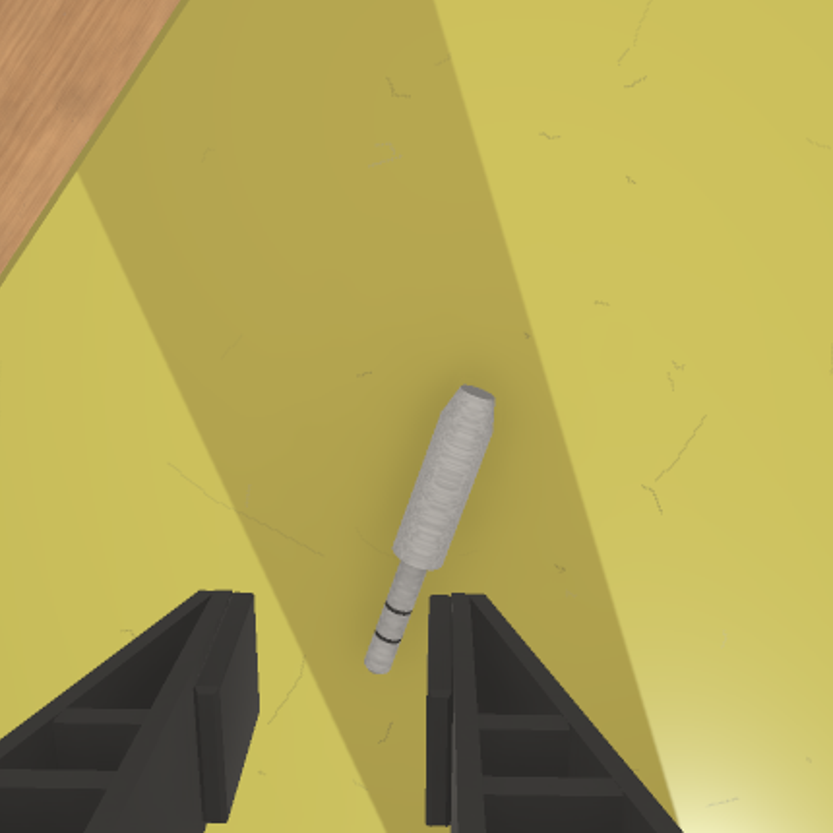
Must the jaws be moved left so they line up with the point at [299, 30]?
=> yes
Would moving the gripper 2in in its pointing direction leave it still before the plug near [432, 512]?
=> yes
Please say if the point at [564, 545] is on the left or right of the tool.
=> The point at [564, 545]? right.
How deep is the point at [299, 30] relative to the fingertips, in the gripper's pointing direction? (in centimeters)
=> 10.9cm.
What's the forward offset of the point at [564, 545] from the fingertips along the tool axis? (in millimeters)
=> The point at [564, 545]: 104mm.
